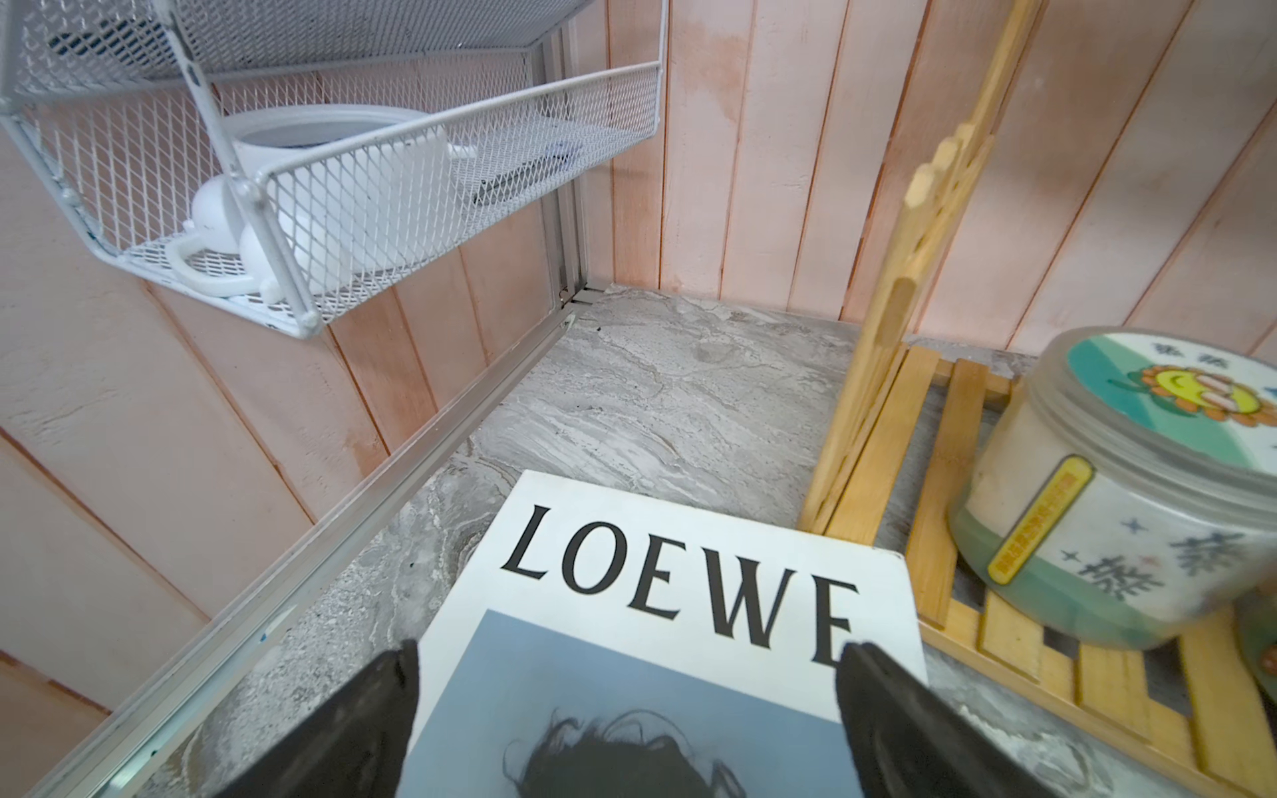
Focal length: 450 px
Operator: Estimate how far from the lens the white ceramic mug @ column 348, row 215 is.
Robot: about 151 mm
